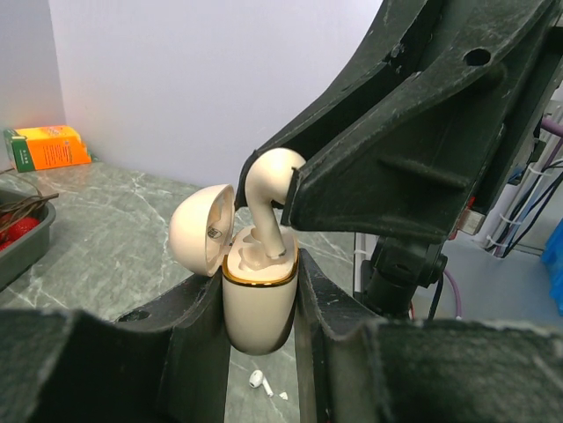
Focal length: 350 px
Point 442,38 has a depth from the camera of 132 millimeters.
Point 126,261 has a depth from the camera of 520 millimeters.
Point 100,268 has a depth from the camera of 498 millimeters.
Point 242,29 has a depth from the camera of 640 millimeters.
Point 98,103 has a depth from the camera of 772 millimeters.
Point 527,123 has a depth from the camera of 127 millimeters.
